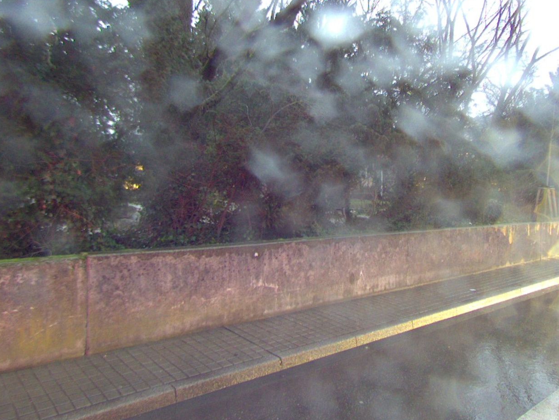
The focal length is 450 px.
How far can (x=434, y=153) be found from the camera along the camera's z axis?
871cm

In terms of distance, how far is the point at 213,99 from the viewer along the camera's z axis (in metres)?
9.91

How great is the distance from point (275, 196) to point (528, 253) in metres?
6.04

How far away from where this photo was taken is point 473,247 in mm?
8037

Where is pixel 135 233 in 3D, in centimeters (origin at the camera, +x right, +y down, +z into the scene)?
(-240, 38, 760)

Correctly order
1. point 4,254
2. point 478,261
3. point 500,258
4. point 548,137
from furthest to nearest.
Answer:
point 548,137
point 500,258
point 478,261
point 4,254

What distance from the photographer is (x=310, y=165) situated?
692 cm

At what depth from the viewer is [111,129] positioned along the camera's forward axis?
6.08m

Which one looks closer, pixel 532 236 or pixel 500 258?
pixel 500 258

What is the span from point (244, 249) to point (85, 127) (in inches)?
112

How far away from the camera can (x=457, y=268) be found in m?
7.72

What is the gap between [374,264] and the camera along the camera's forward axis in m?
6.30

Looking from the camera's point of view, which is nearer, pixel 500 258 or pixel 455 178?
pixel 500 258

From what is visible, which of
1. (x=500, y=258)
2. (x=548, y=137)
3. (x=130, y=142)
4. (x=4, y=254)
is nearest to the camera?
(x=4, y=254)

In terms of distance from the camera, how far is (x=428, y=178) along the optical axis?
949 cm

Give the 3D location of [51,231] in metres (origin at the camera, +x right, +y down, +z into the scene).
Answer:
(-2.80, 0.25, 5.63)

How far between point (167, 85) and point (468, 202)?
752 cm

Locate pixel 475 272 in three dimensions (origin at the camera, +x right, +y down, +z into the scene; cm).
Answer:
(357, 108, 820)

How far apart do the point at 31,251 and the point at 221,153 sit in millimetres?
2707

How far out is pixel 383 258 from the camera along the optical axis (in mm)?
6421

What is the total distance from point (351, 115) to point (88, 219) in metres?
16.5

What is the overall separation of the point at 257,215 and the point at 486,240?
14.4 feet
